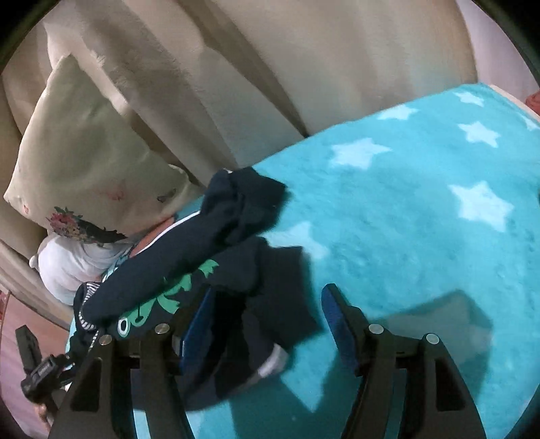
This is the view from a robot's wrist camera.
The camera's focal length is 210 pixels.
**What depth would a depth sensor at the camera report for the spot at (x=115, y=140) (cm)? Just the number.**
17.0

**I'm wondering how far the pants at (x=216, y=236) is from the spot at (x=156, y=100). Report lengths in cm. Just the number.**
18.0

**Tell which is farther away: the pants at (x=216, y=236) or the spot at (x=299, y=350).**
pants at (x=216, y=236)

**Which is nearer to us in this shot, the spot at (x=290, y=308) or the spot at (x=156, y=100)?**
spot at (x=290, y=308)

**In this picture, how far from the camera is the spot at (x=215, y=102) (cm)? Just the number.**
19.4

